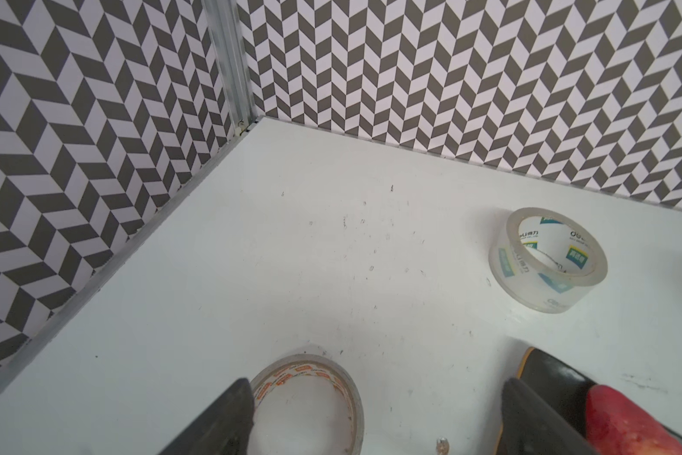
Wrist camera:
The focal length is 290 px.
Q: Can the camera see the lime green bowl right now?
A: no
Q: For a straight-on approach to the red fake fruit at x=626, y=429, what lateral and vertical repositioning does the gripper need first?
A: Shift it 18.1 cm right and 12.3 cm down.
